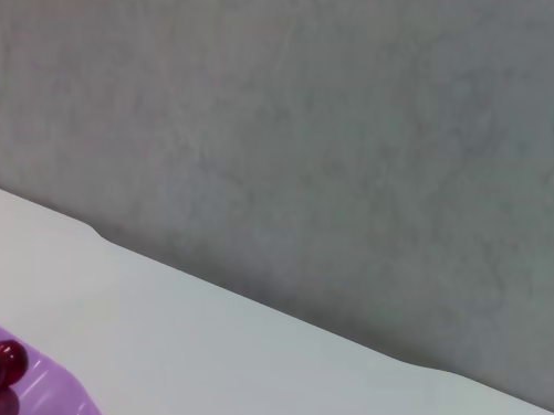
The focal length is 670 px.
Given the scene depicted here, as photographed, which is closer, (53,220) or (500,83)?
(500,83)

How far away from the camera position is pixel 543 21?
20.49 inches

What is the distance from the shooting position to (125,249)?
0.675 metres

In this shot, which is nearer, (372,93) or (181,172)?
(372,93)

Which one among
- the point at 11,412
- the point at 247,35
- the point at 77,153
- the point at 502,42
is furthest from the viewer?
the point at 77,153

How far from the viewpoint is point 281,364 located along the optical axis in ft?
1.669

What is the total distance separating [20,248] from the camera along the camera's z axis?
616 millimetres

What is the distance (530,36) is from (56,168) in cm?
50.5

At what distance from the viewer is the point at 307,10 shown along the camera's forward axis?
599mm

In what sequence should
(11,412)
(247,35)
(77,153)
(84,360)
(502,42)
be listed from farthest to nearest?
(77,153) → (247,35) → (502,42) → (84,360) → (11,412)

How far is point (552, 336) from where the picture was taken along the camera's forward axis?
1.788 ft

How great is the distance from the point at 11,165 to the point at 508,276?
0.556 m

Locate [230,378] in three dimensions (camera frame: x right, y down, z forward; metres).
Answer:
(-0.032, 0.119, 0.468)

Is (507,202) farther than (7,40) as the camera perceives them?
No

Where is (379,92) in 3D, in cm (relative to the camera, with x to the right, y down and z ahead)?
(8.9, -10.1, 58.0)

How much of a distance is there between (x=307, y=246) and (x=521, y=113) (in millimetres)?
223

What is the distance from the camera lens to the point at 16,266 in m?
0.572

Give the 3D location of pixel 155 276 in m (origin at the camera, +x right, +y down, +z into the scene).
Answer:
(-0.113, 0.064, 0.627)

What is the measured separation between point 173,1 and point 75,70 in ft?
0.458

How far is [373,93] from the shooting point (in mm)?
583

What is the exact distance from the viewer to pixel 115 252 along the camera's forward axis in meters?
0.662

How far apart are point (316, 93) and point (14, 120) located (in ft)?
1.210

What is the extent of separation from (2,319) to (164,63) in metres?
0.308
